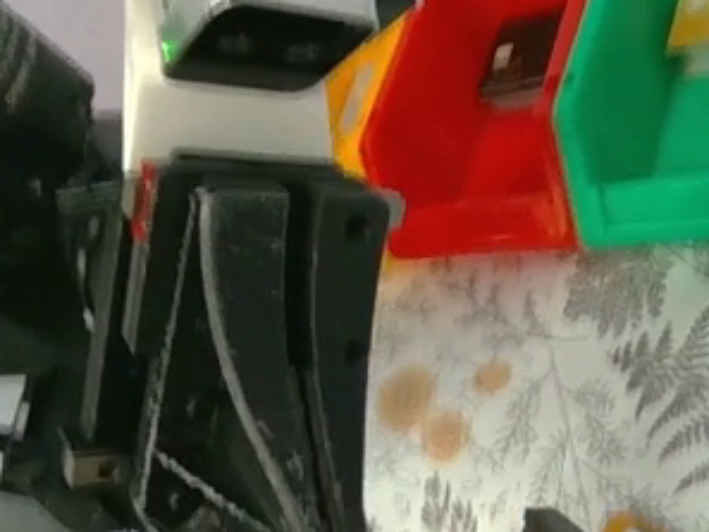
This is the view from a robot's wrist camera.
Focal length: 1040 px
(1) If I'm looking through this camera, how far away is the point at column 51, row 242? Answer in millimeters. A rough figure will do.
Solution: Looks like 335 mm.
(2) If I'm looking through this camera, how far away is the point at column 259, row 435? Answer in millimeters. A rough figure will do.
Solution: Looks like 245 mm.
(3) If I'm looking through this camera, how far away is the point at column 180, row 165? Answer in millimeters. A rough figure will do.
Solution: Looks like 251 mm.
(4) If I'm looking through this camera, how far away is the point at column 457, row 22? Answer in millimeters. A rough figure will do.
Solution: Looks like 612 mm.
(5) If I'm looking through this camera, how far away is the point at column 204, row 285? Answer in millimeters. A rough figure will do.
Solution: Looks like 257 mm.
